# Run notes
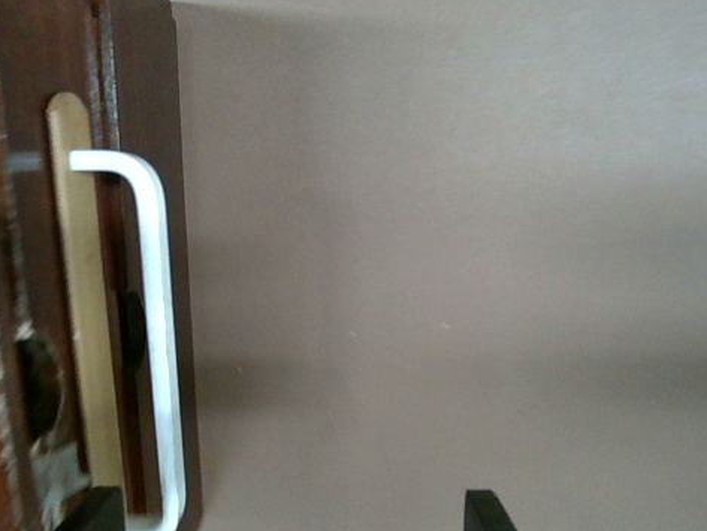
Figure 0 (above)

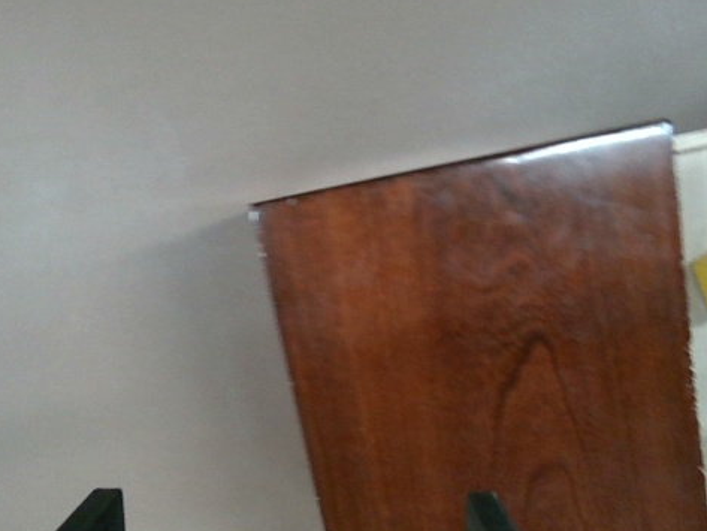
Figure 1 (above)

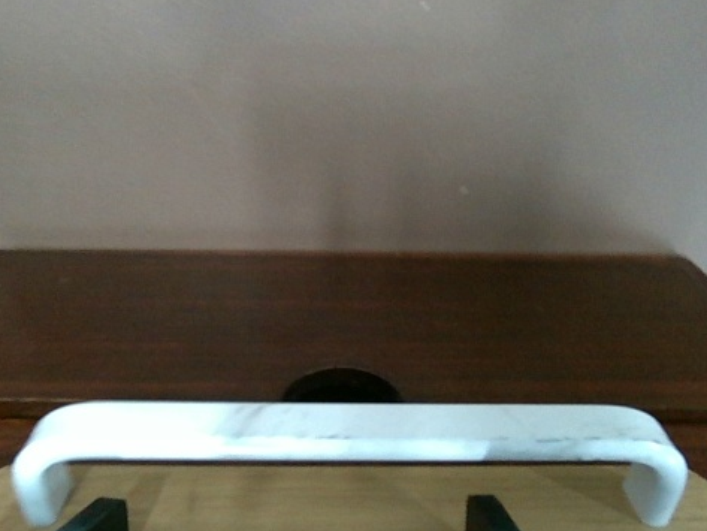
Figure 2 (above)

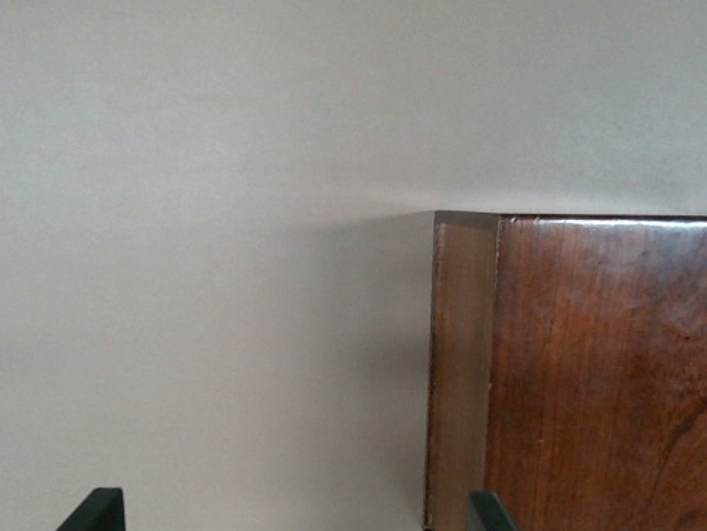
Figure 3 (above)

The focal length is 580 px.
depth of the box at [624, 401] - 16 inches
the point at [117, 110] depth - 22 inches
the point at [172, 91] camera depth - 22 inches
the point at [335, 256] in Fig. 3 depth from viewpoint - 23 inches
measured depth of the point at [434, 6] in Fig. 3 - 23 inches
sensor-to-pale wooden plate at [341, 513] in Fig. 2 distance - 6 inches
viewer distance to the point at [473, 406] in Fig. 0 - 16 inches
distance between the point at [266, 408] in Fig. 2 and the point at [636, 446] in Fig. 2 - 3 inches
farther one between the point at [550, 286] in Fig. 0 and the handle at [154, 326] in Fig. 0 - the point at [550, 286] in Fig. 0
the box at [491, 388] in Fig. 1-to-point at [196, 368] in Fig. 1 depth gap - 8 inches
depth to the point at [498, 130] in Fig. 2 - 10 inches
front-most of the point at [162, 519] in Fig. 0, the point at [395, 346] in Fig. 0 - the point at [162, 519] in Fig. 0
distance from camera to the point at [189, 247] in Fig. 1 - 22 inches
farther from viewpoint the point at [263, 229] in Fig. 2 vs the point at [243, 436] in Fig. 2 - the point at [263, 229] in Fig. 2
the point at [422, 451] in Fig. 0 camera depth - 16 inches
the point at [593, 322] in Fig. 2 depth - 9 inches
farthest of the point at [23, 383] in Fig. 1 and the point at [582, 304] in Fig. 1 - the point at [23, 383] in Fig. 1
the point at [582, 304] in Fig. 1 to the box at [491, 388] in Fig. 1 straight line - 3 inches
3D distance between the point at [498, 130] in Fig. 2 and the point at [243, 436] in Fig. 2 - 7 inches
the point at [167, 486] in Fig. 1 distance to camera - 23 inches
